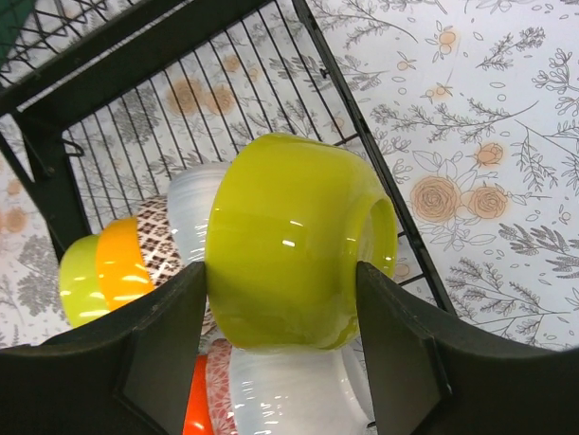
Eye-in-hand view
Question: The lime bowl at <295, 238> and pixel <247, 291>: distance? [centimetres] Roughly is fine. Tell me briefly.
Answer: Around 3 cm.

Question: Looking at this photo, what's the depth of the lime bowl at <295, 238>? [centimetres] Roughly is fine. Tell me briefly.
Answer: Looks like 14 cm.

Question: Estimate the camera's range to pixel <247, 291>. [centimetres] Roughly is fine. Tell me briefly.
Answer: Pixel <247, 291> sits about 14 cm away.

